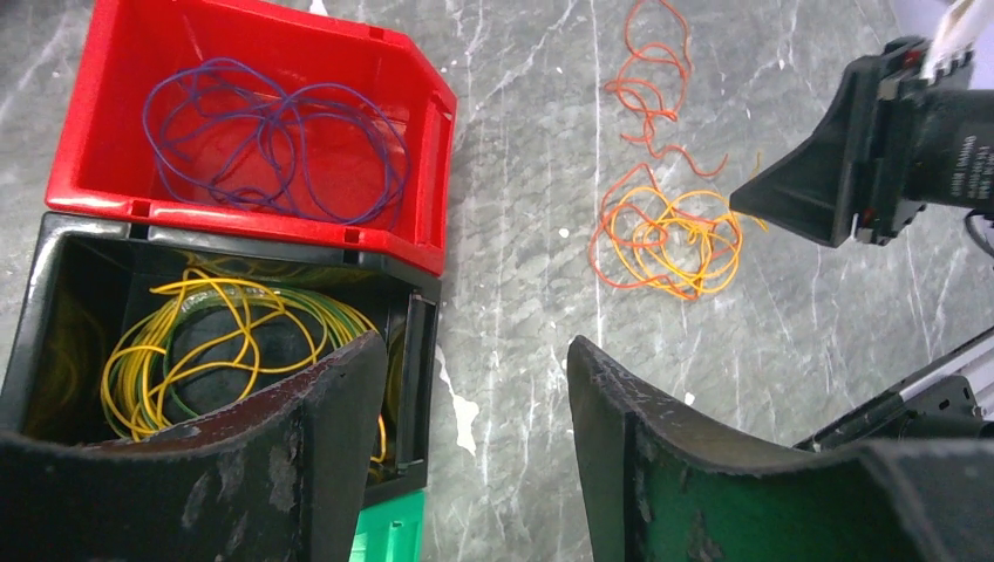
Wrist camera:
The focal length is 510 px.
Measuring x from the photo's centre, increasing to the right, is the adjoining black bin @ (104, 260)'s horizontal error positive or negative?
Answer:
negative
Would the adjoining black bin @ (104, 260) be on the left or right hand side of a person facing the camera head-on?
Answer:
right
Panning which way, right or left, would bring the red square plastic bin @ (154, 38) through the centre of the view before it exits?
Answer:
left
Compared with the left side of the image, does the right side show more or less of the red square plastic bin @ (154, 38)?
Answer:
less
